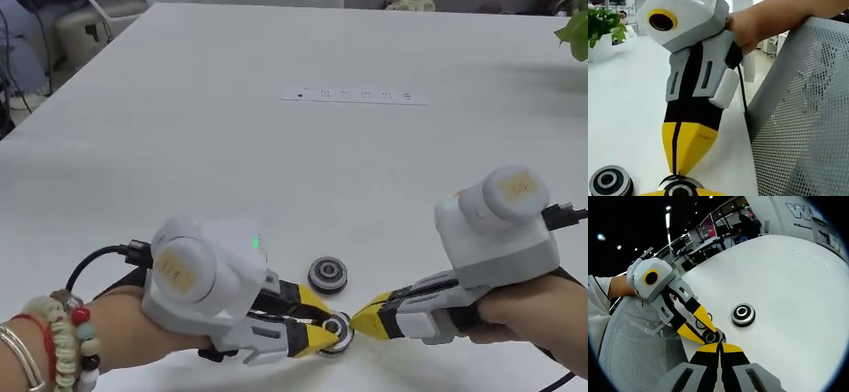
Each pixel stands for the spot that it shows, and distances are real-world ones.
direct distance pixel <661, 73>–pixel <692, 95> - 32 cm
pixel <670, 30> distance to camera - 13 cm
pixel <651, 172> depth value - 15 cm
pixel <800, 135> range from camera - 16 cm
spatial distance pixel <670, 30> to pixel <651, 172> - 14 cm
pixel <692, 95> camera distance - 15 cm
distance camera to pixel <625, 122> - 22 cm
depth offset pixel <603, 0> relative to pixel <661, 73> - 209 cm
